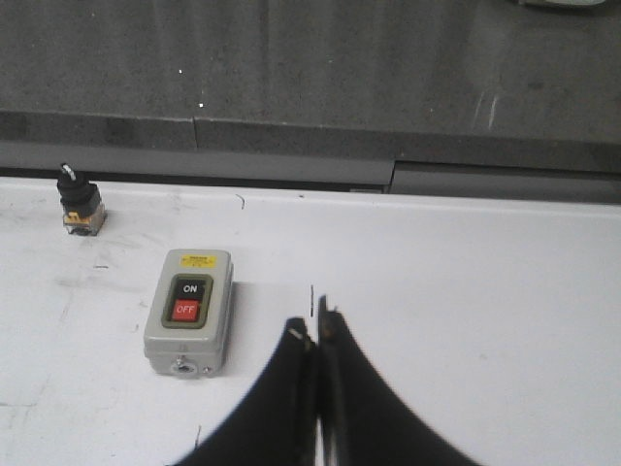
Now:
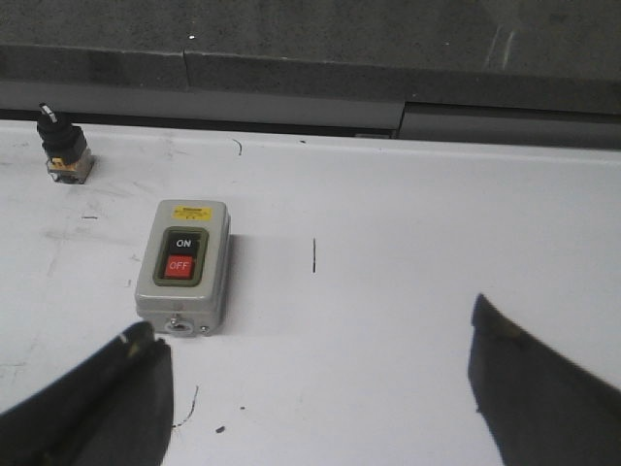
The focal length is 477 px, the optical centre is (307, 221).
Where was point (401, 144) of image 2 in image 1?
[392, 199]
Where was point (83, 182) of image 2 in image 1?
[96, 234]
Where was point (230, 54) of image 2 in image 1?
[235, 119]
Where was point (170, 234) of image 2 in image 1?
[177, 280]
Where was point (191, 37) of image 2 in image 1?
[200, 105]
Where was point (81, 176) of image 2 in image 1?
[95, 228]
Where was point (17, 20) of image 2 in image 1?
[43, 90]
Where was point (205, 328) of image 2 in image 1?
[208, 369]
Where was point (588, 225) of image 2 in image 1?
[570, 274]
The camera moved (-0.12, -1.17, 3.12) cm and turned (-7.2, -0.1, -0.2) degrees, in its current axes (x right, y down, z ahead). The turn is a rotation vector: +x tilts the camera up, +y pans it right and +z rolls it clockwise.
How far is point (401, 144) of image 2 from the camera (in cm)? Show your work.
Match in image 1: (392, 199)
Lens distortion: small
Without the rotation = (392, 199) rotated by (7.2, 0.1, 0.2) degrees = (394, 139)
Parallax in x = 394 - 401 = -7 px, too small to triangulate
Estimated depth ≈ 52.8 cm
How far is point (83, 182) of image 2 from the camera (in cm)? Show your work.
Match in image 1: (96, 234)
Lens distortion: small
Without the rotation = (96, 234) rotated by (7.2, 0.1, 0.2) degrees = (96, 173)
Parallax in x = 96 - 83 = 13 px
Pixels from centre = 96 - 307 = -211 px
Depth = (focal length · move right - pixels from centre · move ahead) / parallax = (477 · (-0.12) - (-211) · 3.12) / 13 = (-57.24 - (-658.32)) / 13 = 601.08 / 13 = 46.2 cm
